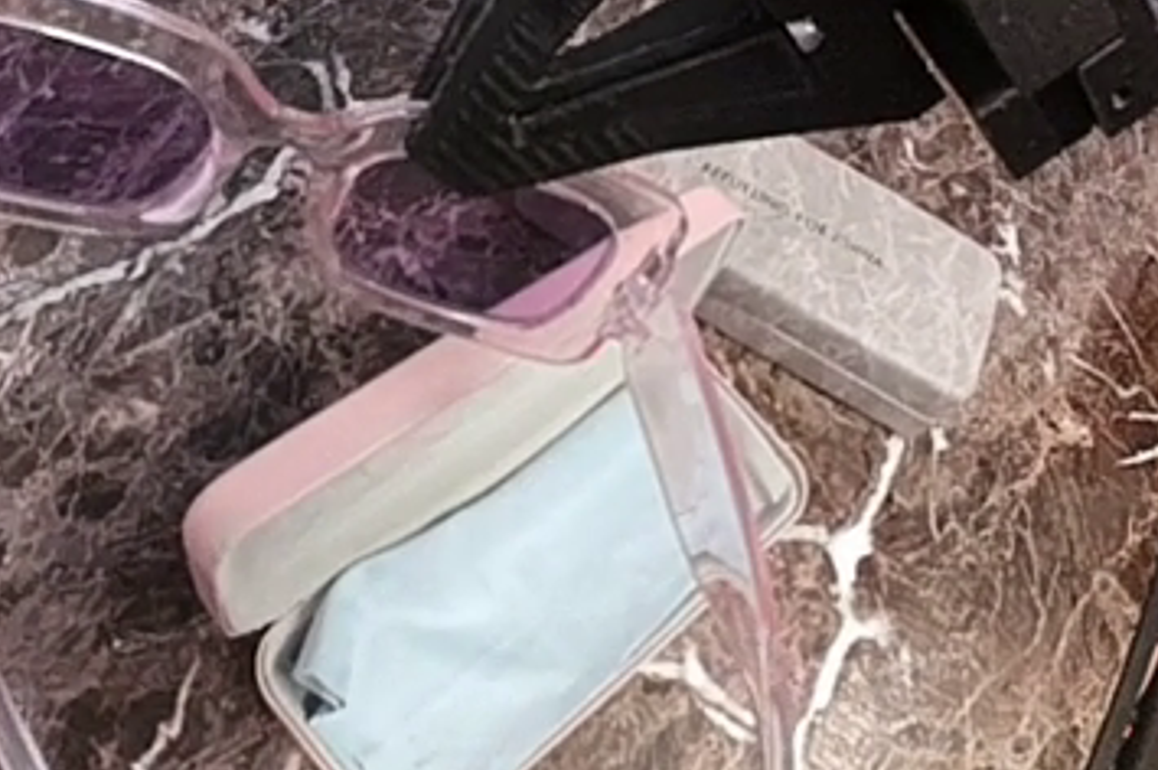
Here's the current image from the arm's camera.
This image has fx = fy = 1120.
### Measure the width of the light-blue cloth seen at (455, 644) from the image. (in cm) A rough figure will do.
6 cm

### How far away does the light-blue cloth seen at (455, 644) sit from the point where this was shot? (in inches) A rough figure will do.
11 in

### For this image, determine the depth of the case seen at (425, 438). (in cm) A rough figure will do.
25 cm

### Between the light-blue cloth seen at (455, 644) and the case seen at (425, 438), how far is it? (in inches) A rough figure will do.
3 in

